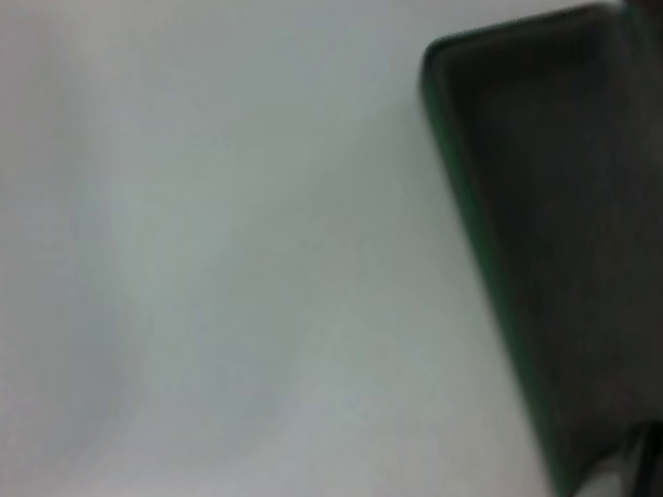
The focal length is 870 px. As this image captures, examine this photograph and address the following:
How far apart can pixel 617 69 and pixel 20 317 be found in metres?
0.190

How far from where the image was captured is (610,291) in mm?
244

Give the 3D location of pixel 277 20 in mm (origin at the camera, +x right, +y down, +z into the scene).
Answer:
(-17, -73, 282)

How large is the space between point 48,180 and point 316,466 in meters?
0.116

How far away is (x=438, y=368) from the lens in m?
0.240

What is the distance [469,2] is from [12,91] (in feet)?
0.481

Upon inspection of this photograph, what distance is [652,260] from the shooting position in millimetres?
247

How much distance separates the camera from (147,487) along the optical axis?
225 millimetres

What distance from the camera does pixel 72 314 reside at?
24.3cm

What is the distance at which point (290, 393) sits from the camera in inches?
9.29

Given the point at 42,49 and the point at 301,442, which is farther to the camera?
the point at 42,49

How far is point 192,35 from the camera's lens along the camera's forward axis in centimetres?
27.9

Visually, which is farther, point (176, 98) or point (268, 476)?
point (176, 98)

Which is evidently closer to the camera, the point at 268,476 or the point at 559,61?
the point at 268,476

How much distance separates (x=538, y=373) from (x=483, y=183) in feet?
0.187

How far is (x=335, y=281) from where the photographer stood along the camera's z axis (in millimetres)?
248

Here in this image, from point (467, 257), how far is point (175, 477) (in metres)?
0.102

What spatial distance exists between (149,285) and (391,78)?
99mm

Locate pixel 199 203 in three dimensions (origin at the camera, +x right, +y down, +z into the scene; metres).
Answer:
(-0.039, -0.013, 0.257)

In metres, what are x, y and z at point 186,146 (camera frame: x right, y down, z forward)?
(-0.044, -0.031, 0.264)

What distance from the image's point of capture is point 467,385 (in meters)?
0.239
